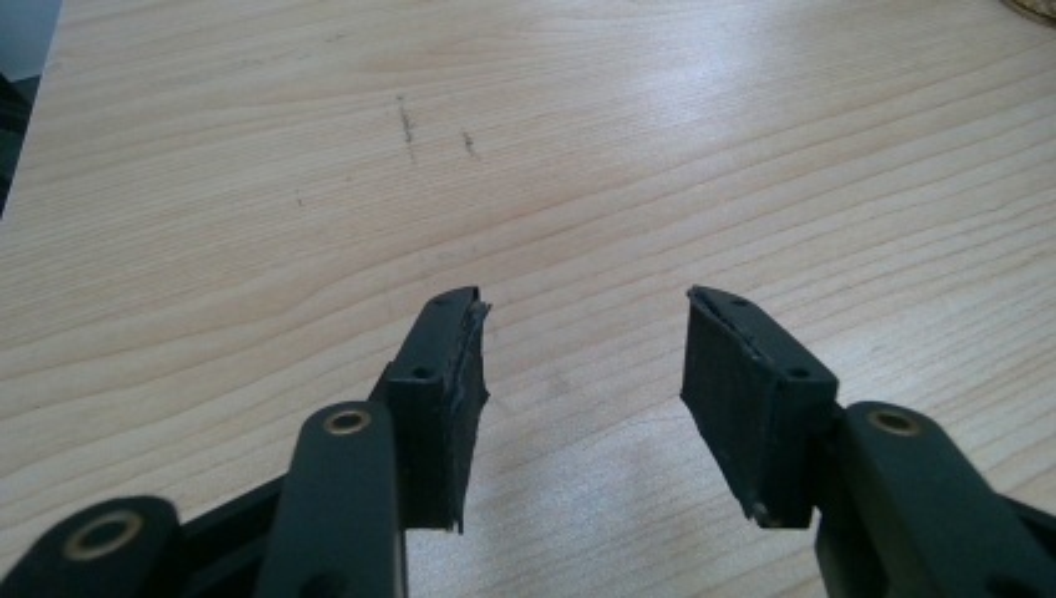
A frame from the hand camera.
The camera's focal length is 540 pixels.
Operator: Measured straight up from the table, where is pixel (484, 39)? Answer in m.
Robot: ~0.000 meters.
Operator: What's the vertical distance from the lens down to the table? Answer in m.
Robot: ~0.135 meters.
